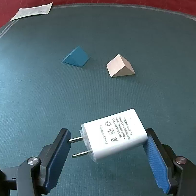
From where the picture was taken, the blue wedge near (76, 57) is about 262 millimetres away.
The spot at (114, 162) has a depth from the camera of 153 millimetres.
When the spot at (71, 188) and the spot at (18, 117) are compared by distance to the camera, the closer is the spot at (71, 188).
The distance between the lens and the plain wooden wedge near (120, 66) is 233 millimetres.
